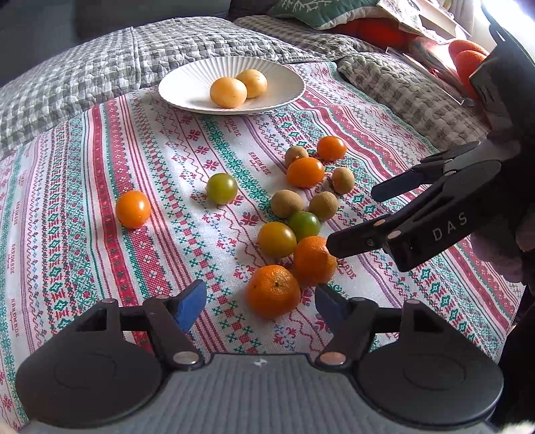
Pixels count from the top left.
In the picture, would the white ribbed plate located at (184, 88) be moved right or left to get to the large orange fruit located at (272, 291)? Right
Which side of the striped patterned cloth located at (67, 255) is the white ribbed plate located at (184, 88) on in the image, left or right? Right
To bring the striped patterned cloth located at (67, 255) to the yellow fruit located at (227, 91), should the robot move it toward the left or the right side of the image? Right
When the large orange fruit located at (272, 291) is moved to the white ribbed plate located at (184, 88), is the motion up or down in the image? Up
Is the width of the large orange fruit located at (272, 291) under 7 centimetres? Yep
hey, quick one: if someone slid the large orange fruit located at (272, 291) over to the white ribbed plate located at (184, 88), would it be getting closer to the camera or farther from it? Farther
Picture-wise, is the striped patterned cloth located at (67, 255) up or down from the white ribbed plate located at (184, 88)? Down
